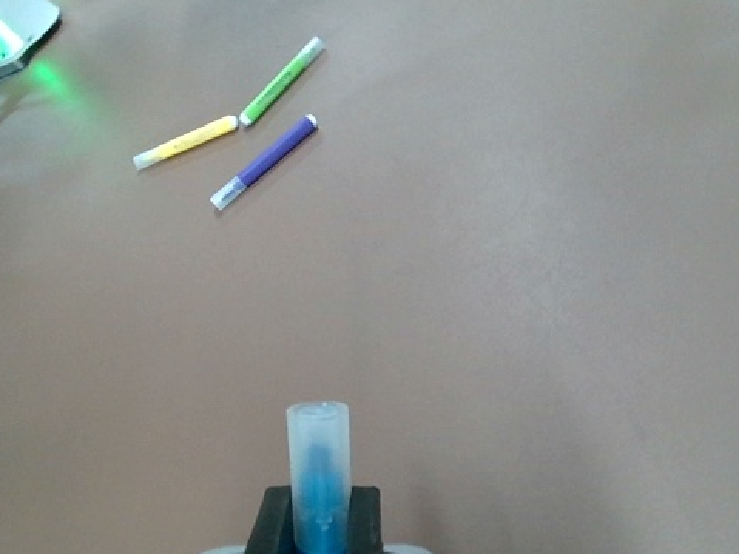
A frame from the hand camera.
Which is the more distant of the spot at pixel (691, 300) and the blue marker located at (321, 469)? The spot at pixel (691, 300)
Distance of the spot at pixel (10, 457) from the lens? 50.0 cm
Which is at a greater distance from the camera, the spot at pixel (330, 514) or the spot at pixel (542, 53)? The spot at pixel (542, 53)
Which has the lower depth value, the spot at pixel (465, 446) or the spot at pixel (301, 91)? The spot at pixel (465, 446)
